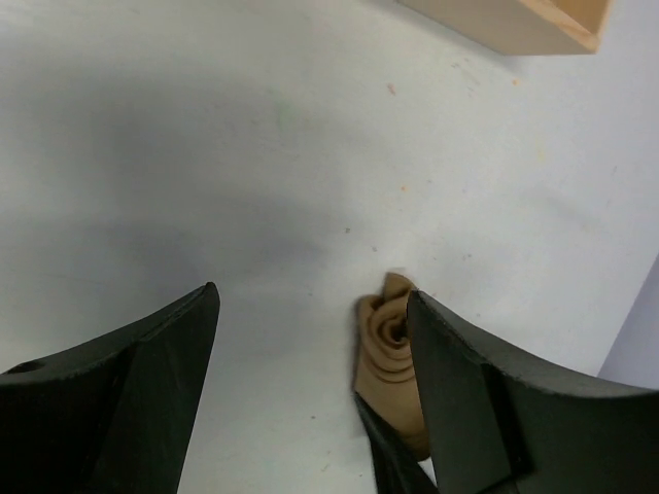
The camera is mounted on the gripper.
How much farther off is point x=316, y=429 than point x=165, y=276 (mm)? 95
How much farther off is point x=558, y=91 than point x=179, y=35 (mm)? 149
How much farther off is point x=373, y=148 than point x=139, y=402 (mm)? 123
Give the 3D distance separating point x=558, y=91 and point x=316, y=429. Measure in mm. 295
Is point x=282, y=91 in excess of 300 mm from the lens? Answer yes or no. no
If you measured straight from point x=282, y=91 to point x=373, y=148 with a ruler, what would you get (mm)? 60
